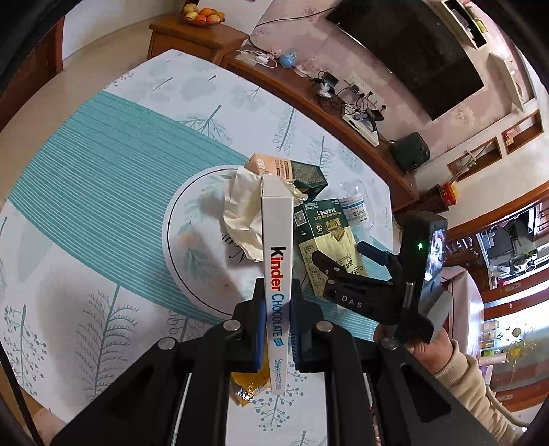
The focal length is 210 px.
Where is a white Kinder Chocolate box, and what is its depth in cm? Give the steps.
Position in the image: (277, 261)
Endpoints: (264, 284), (291, 283)
Span in pixels = √((291 - 264)² + (284 - 283)²) = 27 px
Physical span ≈ 1.2 cm
Depth = focal length × physical span / span in pixels = 210 × 1.2 / 27 = 9.3 cm
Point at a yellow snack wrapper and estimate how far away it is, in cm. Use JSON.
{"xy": [247, 384], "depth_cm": 16.8}
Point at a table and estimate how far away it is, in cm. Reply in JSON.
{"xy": [103, 172], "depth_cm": 17.9}
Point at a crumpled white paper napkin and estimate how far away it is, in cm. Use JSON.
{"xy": [242, 220], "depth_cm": 22.3}
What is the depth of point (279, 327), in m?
0.105
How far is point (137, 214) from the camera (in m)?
0.190
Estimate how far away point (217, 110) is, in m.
0.290
